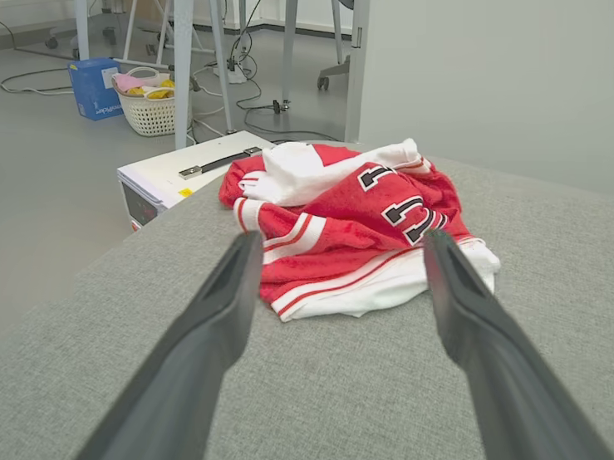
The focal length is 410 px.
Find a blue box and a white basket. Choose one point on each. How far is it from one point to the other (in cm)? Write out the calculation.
Blue box: pixel (91, 70), depth: about 141.2 cm
White basket: pixel (147, 112), depth: about 133.7 cm
Offset across the image: about 29.0 cm
Depth offset = 141.2 - 133.7 = 7.5 cm
Total distance = sqrt(offset across the image^2 + depth offset^2) = sqrt(29.0^2 + 7.5^2) = 30.0 cm
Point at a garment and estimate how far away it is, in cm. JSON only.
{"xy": [343, 206], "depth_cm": 28.8}
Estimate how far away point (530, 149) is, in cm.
65.5
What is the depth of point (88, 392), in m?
0.227
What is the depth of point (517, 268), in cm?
30.7
